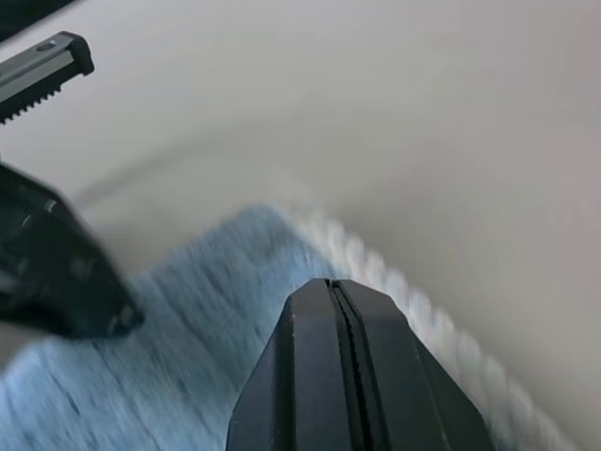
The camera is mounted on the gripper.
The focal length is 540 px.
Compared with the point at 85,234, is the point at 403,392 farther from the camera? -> no
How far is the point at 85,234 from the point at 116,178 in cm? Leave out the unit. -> 14.4
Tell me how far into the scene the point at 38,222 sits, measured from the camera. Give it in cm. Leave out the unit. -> 11.5
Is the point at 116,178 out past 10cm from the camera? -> yes
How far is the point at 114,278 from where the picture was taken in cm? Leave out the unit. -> 12.7
